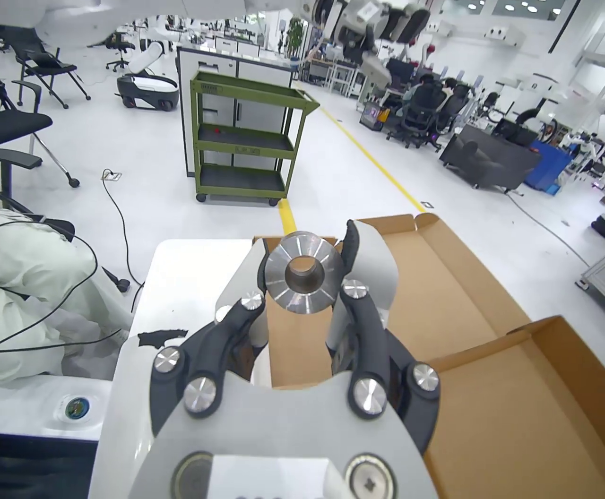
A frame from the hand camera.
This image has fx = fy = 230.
So is the spot at 403,93 further from the camera than 2 meters, would you say? True or false? Answer: true
Taking depth into account, what's the distance between the steel hub at 283,285 and the spot at 471,88 in metres? Answer: 4.90 meters
Find the depth of the spot at 273,100. I need it in metres. Answer: 1.22 meters
